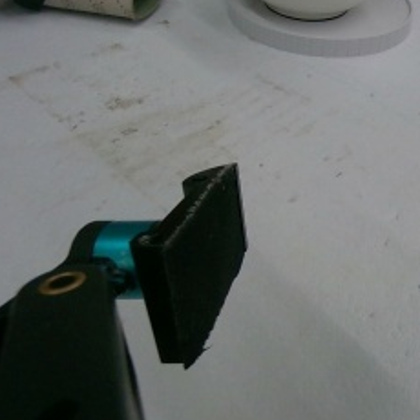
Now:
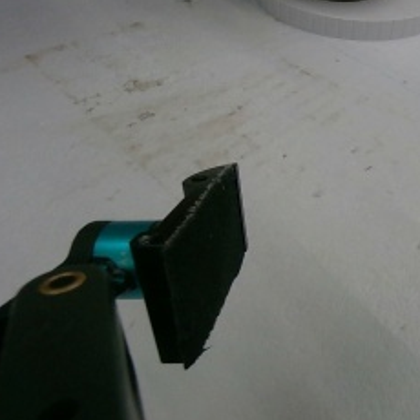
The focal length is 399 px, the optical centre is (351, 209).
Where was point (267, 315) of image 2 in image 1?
[248, 308]
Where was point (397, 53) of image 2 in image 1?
[364, 68]
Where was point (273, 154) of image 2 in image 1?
[250, 164]
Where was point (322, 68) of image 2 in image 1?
[295, 83]
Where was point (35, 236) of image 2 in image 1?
[27, 245]
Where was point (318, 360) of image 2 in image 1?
[296, 346]
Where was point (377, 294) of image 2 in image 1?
[348, 287]
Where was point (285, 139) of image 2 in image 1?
[262, 150]
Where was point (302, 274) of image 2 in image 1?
[279, 271]
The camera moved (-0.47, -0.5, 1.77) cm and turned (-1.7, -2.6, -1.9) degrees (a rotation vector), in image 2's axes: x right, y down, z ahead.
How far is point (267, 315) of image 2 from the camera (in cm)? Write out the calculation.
Same point in image 1: (248, 308)
Lens distortion: small
Corrected for the turn = (248, 308) rotated by (1.7, 2.6, 1.9) degrees = (265, 291)
Disparity in y = 291 − 315 = -24 px
Pixels from centre = 291 − 209 = 82 px
Depth = (focal length × move down − pixels from centre × move ahead) / disparity = (399 × (-0.5) − 82 × 1.77) / (-24) = (-199.5 − 145.14) / (-24) = -344.64 / (-24) = 14.4 cm
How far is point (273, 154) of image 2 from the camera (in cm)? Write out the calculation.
Same point in image 1: (250, 164)
Lens distortion: small
Corrected for the turn = (250, 164) rotated by (1.7, 2.6, 1.9) degrees = (270, 149)
Disparity in y = 149 − 154 = -5 px, too small to triangulate
Depth ≈ 20.8 cm
